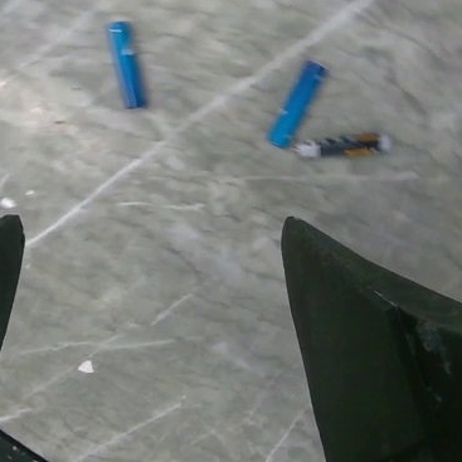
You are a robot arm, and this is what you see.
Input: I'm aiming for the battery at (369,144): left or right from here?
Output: right
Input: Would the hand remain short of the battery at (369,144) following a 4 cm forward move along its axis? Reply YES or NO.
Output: YES
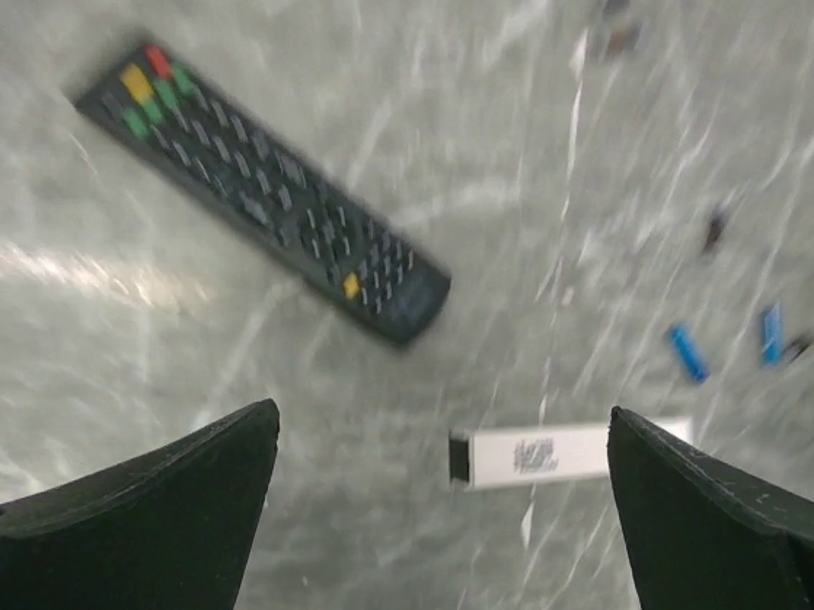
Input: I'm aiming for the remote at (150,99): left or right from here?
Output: left
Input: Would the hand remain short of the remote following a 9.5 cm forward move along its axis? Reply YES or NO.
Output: YES
